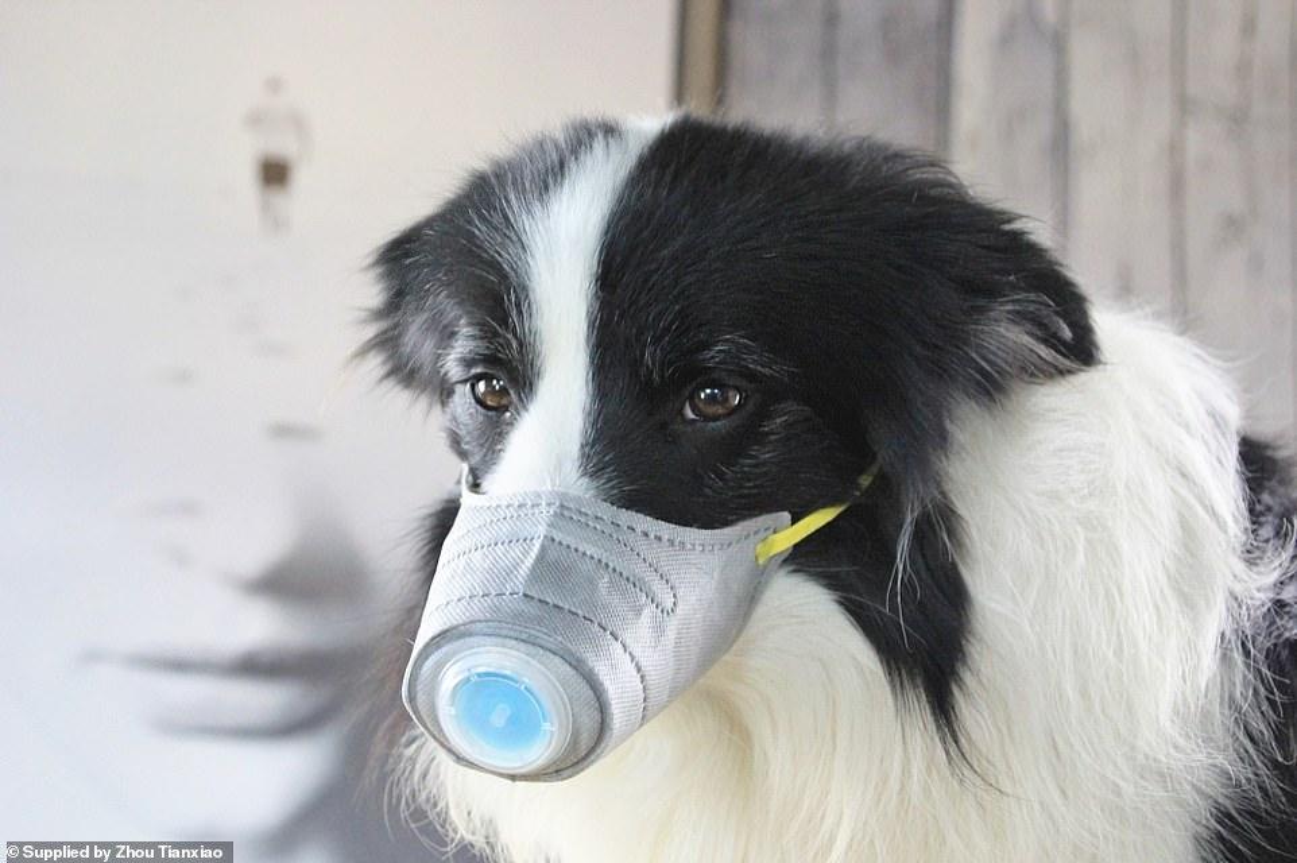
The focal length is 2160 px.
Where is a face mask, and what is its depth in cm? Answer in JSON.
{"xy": [577, 625], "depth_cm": 55.8}
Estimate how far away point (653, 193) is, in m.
0.620
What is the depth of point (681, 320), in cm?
60.3
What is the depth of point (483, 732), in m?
0.565
